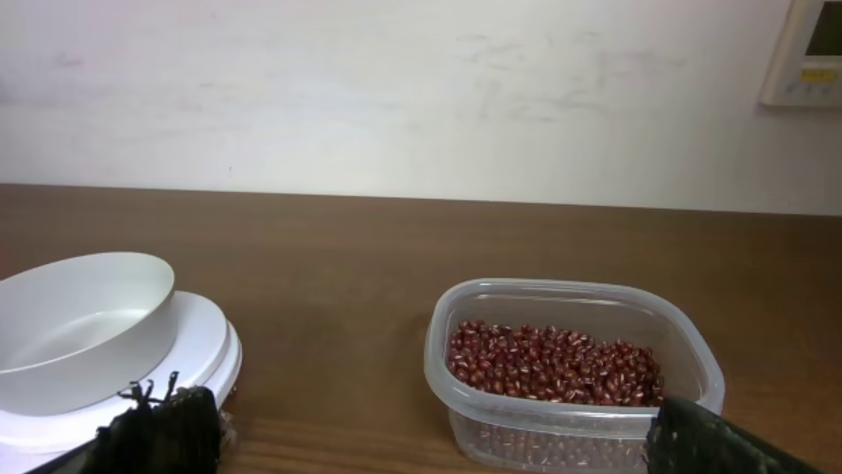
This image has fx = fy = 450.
The lateral move that lines the hand up with the white bowl at pixel (88, 321) is 25.5cm to the left.
The forward offset of the white bowl at pixel (88, 321) from the gripper's fingertips along the gripper's axis is 19.7cm.
